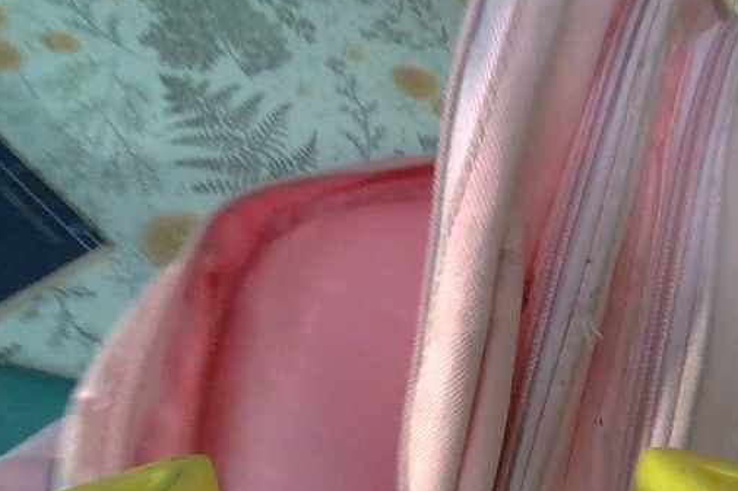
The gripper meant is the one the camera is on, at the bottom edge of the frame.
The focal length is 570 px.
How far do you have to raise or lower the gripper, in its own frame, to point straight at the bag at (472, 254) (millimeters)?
up: 18
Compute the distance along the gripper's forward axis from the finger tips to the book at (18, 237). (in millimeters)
197
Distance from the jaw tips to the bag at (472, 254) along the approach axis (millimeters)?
51
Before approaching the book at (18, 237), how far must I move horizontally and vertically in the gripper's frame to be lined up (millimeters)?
left: 204, down: 38
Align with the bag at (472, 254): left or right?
right
